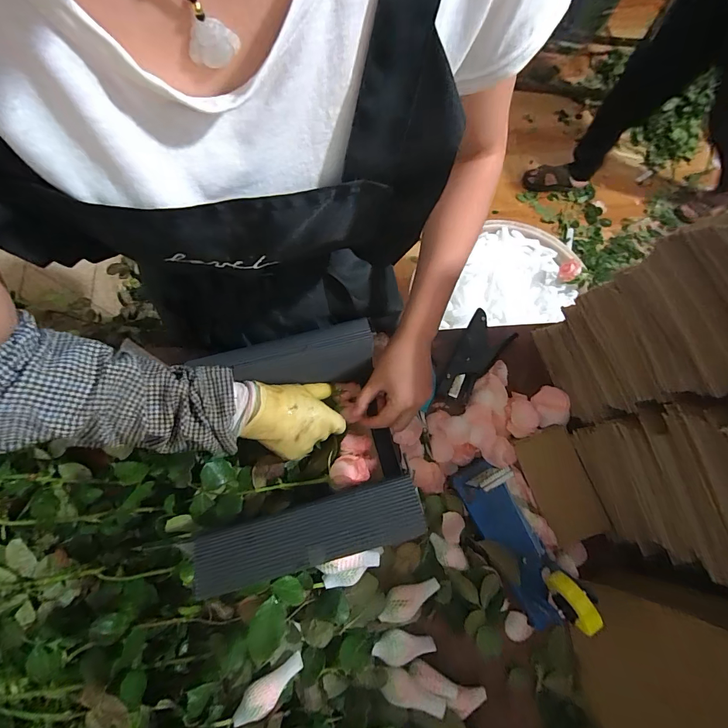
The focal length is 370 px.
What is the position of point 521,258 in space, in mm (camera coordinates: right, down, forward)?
(502, -334, 1166)

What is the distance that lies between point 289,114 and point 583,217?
1.815 m

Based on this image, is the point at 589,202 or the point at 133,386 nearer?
the point at 133,386

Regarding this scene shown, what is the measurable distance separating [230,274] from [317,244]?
0.126 metres

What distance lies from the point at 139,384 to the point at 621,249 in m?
1.877

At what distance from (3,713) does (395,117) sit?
74.1 centimetres

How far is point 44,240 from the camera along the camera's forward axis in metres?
0.230

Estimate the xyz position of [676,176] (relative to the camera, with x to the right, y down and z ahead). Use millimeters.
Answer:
(1440, -863, 1688)

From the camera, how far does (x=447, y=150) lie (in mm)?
216

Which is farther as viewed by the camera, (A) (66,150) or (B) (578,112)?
(B) (578,112)

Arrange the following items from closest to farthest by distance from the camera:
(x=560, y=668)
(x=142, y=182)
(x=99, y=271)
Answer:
(x=142, y=182) → (x=560, y=668) → (x=99, y=271)

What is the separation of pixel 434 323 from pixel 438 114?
26.3 cm

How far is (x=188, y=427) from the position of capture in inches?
13.81

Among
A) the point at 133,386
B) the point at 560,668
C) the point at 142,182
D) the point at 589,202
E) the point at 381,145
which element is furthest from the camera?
the point at 589,202

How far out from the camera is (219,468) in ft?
1.508

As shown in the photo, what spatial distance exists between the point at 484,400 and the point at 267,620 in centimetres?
38.6

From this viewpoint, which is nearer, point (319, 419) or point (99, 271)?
point (319, 419)

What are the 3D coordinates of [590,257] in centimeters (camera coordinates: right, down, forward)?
(95.2, -44.8, 153.8)

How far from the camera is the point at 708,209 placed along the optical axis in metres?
1.587

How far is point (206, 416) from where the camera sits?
362 mm

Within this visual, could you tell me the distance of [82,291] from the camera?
4.176ft

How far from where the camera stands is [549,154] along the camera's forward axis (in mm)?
1636

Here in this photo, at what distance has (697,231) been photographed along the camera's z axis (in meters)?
0.310
